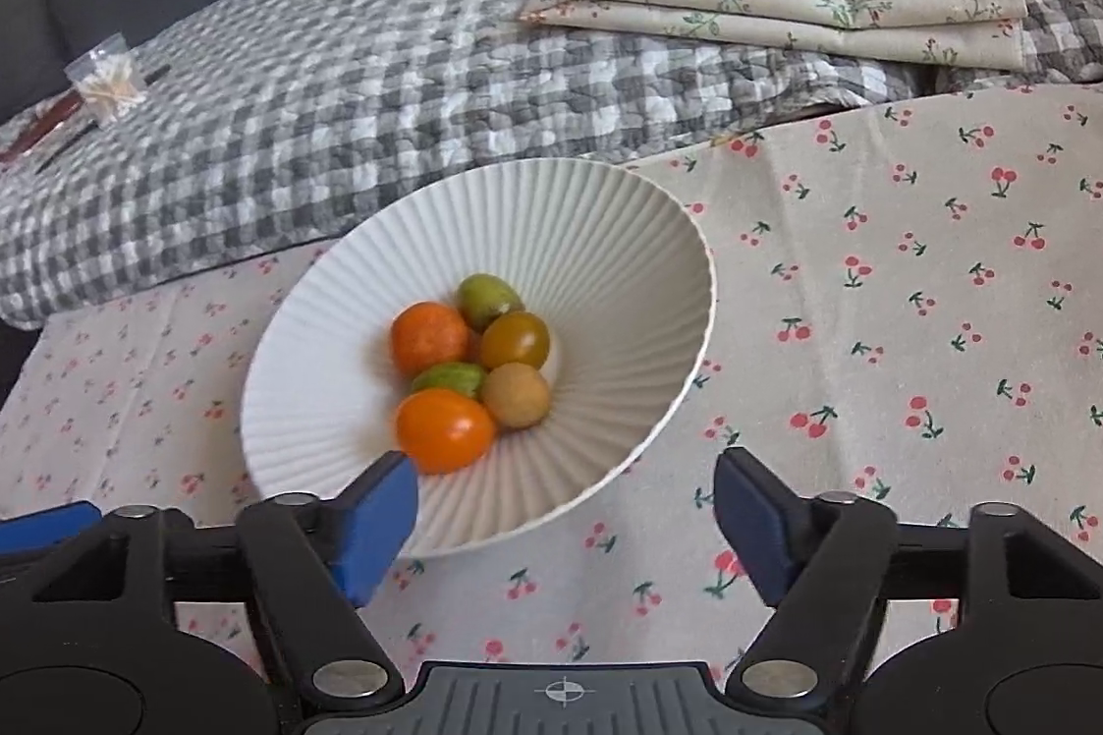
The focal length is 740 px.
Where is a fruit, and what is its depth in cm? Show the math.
Position in the image: (443, 426)
Edges: (411, 394), (473, 462)
Size in pixels = √((473 - 411)² + (462 - 394)²) = 92 px
Real size ≈ 3.5 cm
Distance from the camera = focal length · real size / size in pixels = 740 · 3.5 / 92 = 28.2 cm
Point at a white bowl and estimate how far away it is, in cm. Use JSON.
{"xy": [601, 254], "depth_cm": 33.2}
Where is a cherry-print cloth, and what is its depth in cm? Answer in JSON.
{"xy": [999, 294], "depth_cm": 26.5}
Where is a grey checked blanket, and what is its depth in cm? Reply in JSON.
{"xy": [377, 68], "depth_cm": 47.6}
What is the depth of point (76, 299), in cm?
51.5
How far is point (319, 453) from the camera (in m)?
0.293
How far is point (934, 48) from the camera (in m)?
0.343
